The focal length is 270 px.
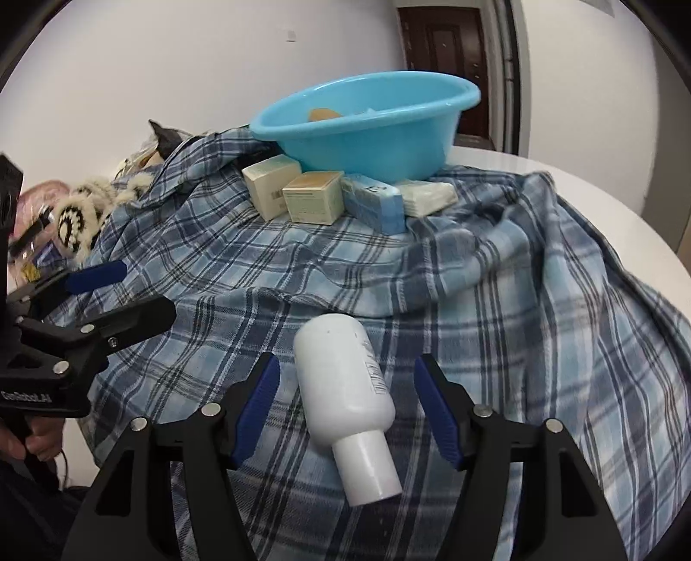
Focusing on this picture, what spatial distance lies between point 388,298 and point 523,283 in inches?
3.63

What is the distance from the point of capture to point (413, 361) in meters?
0.144

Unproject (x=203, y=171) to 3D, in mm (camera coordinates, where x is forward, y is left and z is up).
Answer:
(306, 196, 164)

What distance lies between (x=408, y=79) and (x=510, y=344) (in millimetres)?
436

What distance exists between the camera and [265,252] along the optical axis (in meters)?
0.252

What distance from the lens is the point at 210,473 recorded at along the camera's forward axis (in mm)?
47

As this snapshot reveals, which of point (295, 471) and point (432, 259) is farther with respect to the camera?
point (432, 259)

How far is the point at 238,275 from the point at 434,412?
204 mm

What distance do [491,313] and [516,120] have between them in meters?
2.605

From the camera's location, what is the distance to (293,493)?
0.098m

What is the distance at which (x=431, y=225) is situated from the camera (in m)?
0.177

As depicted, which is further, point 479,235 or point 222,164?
point 222,164

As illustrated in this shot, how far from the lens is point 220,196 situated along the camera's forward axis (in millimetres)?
332

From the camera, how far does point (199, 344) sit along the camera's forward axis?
17.6cm

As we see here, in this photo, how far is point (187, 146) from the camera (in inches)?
12.42

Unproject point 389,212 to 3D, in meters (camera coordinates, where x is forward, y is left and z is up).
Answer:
(0.224, -0.040, 0.068)

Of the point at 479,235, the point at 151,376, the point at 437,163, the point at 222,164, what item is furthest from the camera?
the point at 222,164
